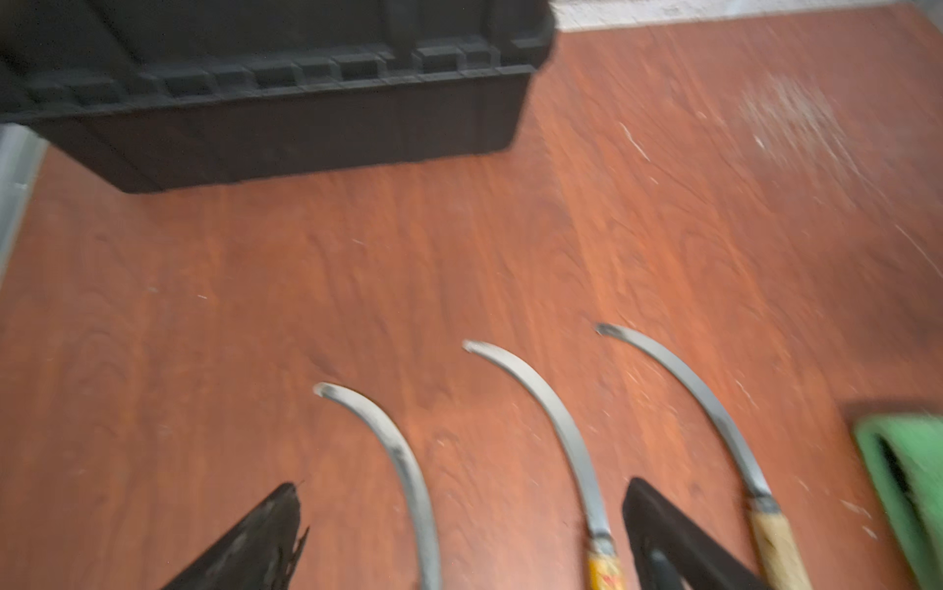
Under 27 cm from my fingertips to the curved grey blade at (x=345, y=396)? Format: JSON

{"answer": true}

